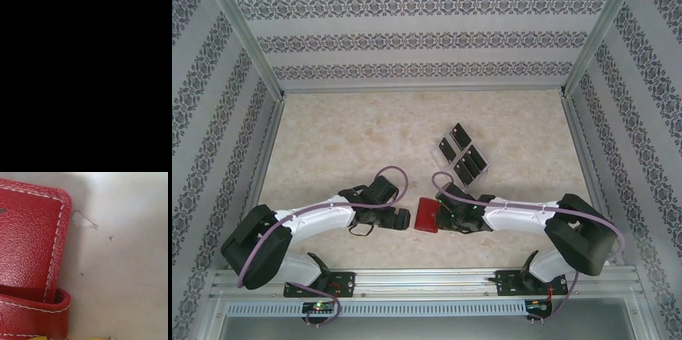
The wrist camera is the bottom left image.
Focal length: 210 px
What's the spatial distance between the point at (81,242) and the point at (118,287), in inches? Somewhere around 0.9 in.
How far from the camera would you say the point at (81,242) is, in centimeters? 8.5 cm or so.
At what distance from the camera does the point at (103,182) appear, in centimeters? Roughly 7.9 cm.
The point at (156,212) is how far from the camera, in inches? The depth is 3.0 in.
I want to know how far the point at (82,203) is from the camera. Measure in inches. Roughly 3.2 in from the viewpoint.
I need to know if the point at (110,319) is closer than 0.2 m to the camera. Yes
